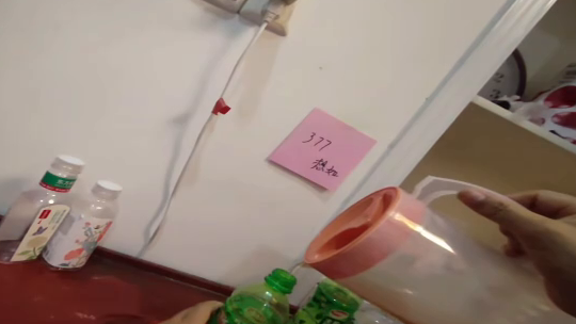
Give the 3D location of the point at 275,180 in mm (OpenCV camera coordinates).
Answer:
(-25, 41, 581)

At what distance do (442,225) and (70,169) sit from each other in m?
0.42

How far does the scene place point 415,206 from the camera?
0.30m

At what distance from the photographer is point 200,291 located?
0.54 m

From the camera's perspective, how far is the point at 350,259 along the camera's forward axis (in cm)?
27.6

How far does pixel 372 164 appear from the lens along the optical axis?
0.64m

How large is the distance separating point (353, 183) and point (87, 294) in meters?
0.48

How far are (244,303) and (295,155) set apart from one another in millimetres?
315

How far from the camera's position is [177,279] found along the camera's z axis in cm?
54.6

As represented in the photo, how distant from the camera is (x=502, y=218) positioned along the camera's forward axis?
0.29 meters

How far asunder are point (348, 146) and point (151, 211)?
14.51 inches

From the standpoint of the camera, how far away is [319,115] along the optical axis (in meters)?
0.59

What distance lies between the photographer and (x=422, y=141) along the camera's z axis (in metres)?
0.66

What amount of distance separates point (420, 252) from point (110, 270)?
1.453ft

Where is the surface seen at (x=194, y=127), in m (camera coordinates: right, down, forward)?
(-0.150, -0.074, 0.518)

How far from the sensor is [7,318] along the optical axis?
0.30 m

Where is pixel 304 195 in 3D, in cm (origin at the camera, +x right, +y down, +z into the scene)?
(2.4, 7.8, 60.6)

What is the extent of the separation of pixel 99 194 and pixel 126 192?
0.298 ft
